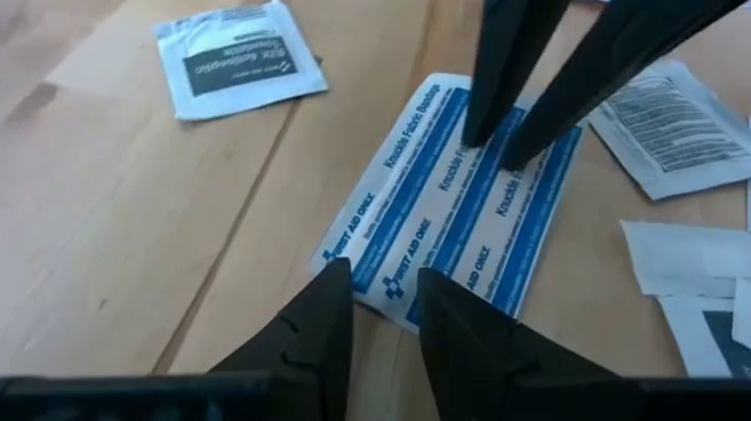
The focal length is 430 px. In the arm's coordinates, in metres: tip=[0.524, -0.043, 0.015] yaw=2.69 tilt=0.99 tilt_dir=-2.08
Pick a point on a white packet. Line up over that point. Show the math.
White packet: pixel (241, 65)
Spot straight below the gripper: (386, 288)
Error right in the picture ≈ -0.048 m
Error up in the picture ≈ 0.080 m
Picture right, in the arm's axes = (cos(yaw), sin(yaw)) = (cos(2.69), sin(2.69)) = (-0.900, 0.436)
Picture up, in the arm's axes = (-sin(yaw), cos(yaw)) = (-0.436, -0.900)
Move = error right · picture right + error up · picture up = -0.048 · (-0.900, 0.436) + 0.080 · (-0.436, -0.900) = (0.008, -0.093) m
New position = tip + move = (0.524, -0.043) + (0.008, -0.093) = (0.532, -0.136) m
Length of the move = √(0.008² + (-0.093)²) = 0.093 m
Lined up before the move (within 0.02 m)? 0.093 ≥ 0.02, so no
